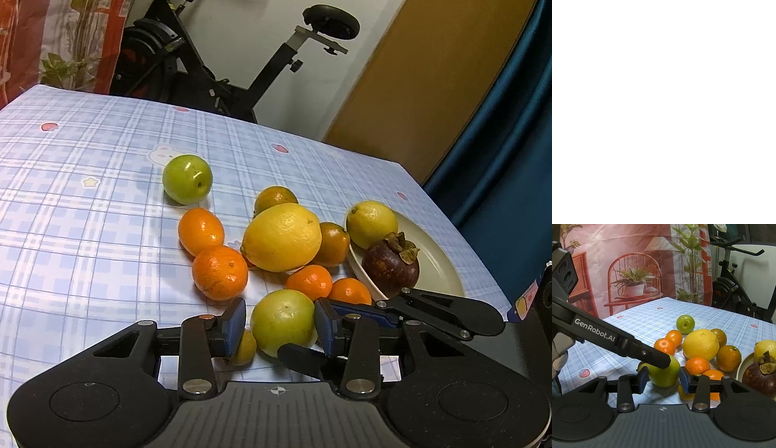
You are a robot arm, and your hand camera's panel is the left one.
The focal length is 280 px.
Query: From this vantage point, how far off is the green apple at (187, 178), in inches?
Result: 9.2 in
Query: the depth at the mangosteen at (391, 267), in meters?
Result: 0.239 m
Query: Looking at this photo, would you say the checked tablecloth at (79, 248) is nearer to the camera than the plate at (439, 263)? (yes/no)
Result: yes
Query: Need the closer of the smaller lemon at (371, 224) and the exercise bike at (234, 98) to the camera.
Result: the smaller lemon
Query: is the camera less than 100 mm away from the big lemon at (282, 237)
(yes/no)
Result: no
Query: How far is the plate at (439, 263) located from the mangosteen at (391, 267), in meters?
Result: 0.170 m
